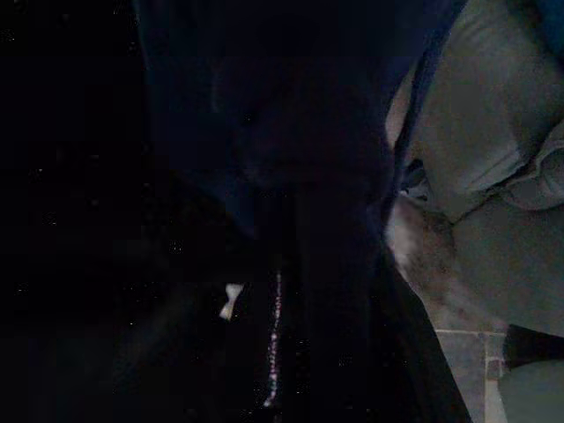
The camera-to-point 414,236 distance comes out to 30 in.
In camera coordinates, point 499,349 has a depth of 28 in.
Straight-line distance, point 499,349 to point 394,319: 32 in.
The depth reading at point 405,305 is 3 in.
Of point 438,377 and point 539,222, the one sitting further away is point 539,222.
